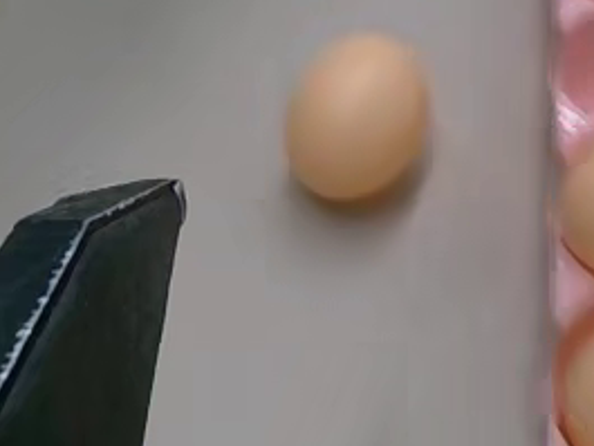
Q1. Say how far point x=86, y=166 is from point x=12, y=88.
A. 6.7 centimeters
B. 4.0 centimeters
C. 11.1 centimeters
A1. B

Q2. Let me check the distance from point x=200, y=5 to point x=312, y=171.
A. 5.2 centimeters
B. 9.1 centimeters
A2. B

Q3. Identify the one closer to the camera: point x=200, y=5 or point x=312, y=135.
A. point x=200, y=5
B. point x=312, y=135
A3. B

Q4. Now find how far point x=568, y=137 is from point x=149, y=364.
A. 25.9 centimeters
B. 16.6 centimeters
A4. B

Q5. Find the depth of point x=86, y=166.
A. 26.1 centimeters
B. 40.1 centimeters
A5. A

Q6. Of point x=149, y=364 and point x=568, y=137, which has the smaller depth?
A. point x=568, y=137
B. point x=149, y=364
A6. B

